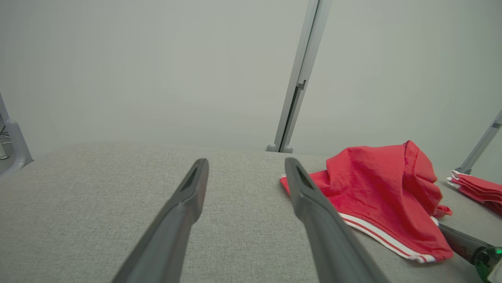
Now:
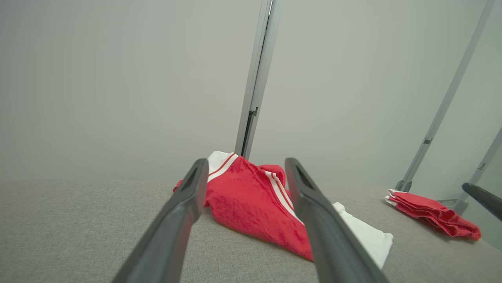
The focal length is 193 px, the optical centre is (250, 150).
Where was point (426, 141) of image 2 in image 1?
[495, 125]
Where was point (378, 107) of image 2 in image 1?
[443, 81]
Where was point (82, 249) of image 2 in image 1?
[161, 197]
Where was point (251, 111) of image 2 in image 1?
[298, 85]
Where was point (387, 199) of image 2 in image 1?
[449, 180]
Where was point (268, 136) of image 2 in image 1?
[314, 111]
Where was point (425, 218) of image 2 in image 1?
[492, 203]
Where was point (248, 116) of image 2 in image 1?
[295, 90]
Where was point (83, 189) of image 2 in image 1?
[152, 149]
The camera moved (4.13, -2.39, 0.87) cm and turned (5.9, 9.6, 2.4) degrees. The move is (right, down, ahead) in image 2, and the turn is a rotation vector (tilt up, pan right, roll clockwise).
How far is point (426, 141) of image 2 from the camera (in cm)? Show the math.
Match in image 1: (495, 125)
Lens distortion: too large to triangulate
Estimated depth ≈ 100.1 cm
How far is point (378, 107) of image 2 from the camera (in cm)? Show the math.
Match in image 1: (443, 81)
Lens distortion: too large to triangulate
Estimated depth ≈ 84.5 cm
